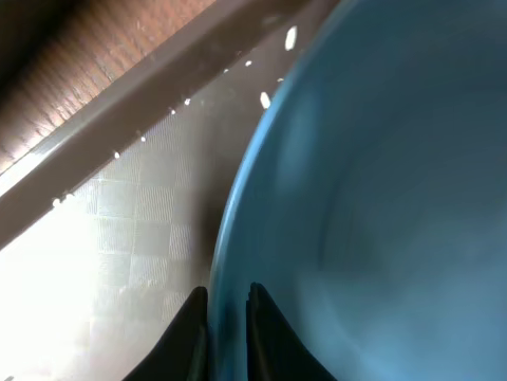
<question>Would a 5 cm advance of the TCP along its approach vector fall short of the blue dish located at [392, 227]?</question>
<answer>no</answer>
<question>Where does the blue dish sit, left or right, with respect to the gripper? Reply in plain English.</question>
<answer>Right for the blue dish.</answer>
<question>How far above or below the gripper's pointing line is the blue dish in the wrist camera image? Reply in plain English.</question>
<answer>The blue dish is 1 cm up.</answer>
